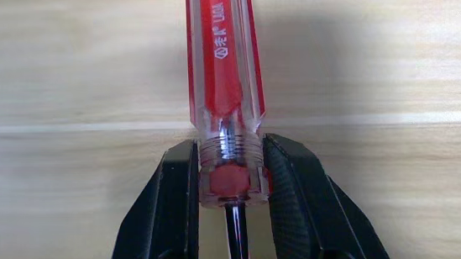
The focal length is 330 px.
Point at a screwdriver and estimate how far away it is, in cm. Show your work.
Pixel: (223, 66)
Edge pixels: (198, 135), (257, 131)
Size in pixels = sqrt((257 - 198)**2 + (135 - 131)**2) = 59 px
True size ~ 1.7 cm
Depth = focal length * true size / size in pixels = 330 * 1.7 / 59 = 9.5 cm
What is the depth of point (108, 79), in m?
0.131
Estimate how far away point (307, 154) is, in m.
0.083
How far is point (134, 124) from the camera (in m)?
0.123
